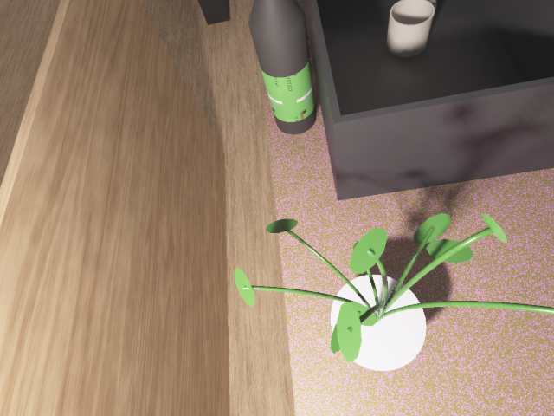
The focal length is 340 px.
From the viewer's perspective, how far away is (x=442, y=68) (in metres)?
0.708

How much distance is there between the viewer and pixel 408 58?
0.737 meters

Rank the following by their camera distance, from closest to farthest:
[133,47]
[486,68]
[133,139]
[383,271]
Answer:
[383,271], [486,68], [133,139], [133,47]

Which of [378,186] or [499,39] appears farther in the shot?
[499,39]

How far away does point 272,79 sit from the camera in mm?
581

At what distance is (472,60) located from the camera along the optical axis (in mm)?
704

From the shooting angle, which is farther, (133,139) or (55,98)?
(133,139)

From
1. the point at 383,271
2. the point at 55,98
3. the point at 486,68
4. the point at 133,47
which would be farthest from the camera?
the point at 133,47

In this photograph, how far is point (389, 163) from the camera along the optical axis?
525mm

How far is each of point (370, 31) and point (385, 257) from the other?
0.546 metres

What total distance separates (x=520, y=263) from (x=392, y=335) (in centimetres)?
26.6

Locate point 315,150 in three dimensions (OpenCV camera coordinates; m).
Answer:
(0.077, -0.116, 0.682)

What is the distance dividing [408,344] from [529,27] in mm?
614

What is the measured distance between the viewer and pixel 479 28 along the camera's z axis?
737 mm

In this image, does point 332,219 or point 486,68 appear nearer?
point 332,219

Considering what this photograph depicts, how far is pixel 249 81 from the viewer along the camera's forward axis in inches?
71.92

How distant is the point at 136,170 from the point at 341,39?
0.573m

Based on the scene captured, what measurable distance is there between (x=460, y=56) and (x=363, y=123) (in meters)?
0.444

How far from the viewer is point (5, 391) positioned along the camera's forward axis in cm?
41.4

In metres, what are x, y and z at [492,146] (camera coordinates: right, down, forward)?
(0.321, -0.091, 0.506)

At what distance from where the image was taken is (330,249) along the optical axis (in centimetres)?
58.8

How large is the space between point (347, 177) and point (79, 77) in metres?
0.537

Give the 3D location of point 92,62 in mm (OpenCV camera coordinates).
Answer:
(-378, -296, 693)
